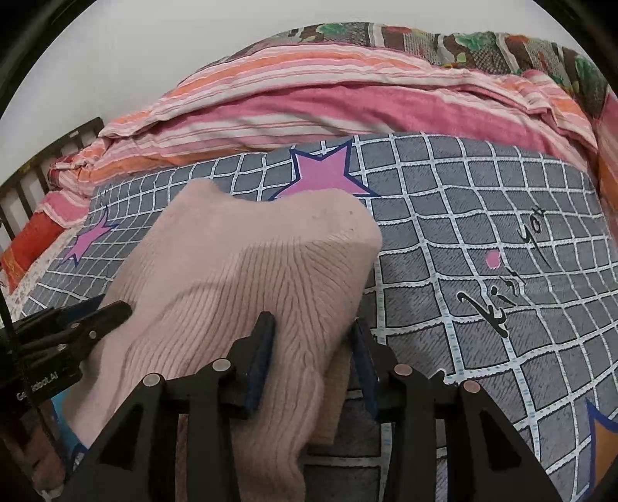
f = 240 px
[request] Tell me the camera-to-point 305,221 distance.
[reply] approximately 17.7 cm
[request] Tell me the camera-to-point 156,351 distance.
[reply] approximately 10.2 cm
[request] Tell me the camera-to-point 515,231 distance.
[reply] approximately 17.8 cm
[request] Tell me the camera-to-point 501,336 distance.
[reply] approximately 11.1 cm
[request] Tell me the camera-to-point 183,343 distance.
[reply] approximately 10.8 cm
